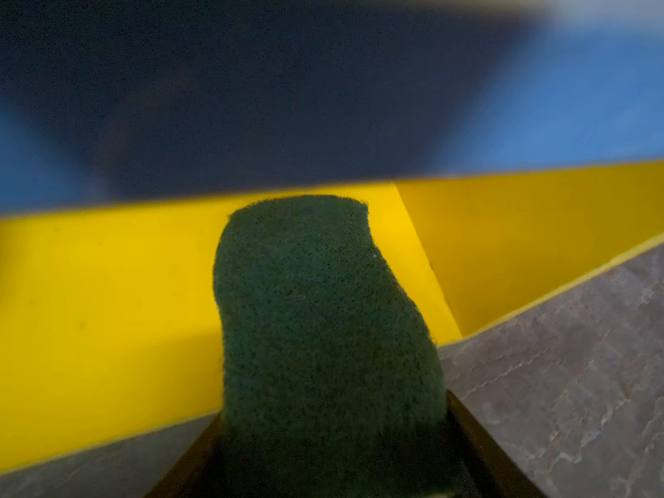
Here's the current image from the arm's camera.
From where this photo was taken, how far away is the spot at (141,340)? About 12.5cm.
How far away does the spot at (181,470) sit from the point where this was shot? About 6.6cm.
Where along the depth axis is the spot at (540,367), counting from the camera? About 15.8cm.
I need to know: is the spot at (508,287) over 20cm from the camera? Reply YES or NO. NO.
